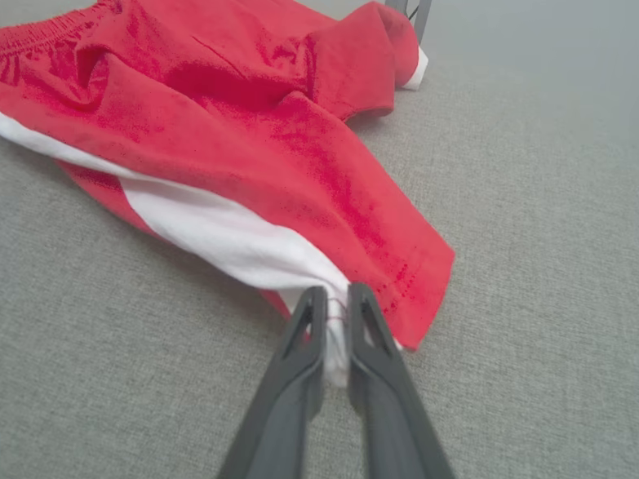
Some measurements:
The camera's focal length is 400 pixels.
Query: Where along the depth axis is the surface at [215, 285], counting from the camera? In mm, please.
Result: 180
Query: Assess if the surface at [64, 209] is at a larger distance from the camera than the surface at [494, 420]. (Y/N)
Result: Y
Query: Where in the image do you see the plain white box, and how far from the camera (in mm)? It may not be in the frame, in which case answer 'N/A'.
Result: N/A
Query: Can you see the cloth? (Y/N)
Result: Y
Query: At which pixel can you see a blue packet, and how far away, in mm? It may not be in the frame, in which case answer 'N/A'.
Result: N/A
